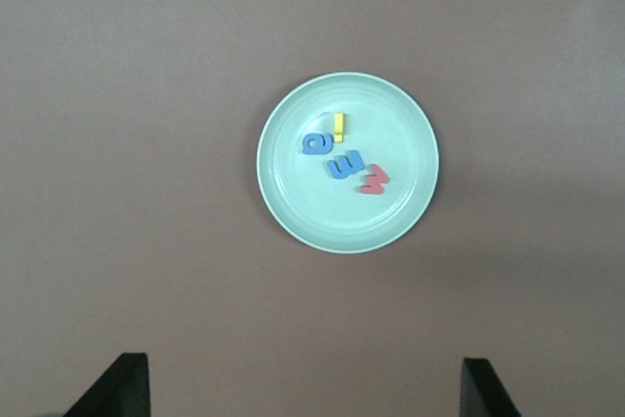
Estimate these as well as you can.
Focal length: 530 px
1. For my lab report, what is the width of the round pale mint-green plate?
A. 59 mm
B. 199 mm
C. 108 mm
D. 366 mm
B
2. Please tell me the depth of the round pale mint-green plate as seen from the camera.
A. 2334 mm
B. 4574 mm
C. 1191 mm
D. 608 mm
D
